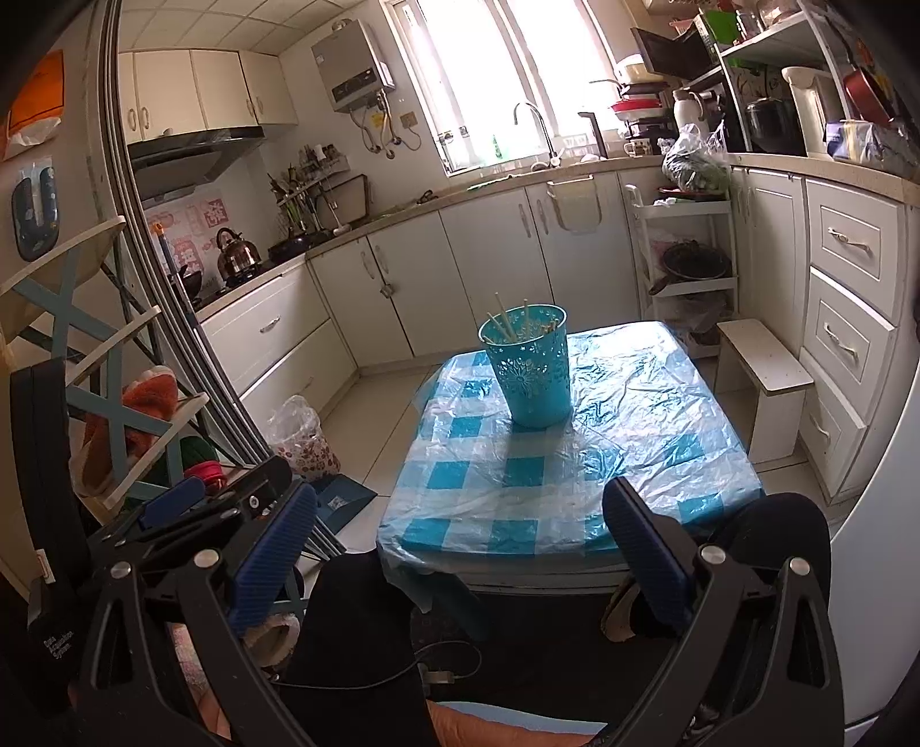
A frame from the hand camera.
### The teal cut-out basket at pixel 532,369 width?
108mm.

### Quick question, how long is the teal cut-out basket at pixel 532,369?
194mm.

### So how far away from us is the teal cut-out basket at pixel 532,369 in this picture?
475mm.

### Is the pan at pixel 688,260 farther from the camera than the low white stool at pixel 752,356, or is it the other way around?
The pan.

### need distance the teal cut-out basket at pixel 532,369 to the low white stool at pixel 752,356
732mm.

